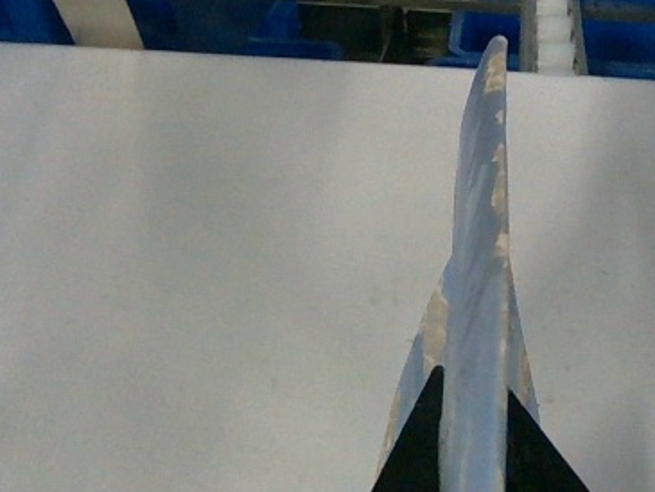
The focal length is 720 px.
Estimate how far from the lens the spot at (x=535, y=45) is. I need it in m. 0.46 meters
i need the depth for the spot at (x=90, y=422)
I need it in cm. 25 centimeters
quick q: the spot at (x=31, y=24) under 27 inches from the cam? yes
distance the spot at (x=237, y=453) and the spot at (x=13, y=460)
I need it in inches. 3 inches
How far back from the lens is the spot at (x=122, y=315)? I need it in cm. 28 centimeters
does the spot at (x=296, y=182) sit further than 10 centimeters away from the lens yes
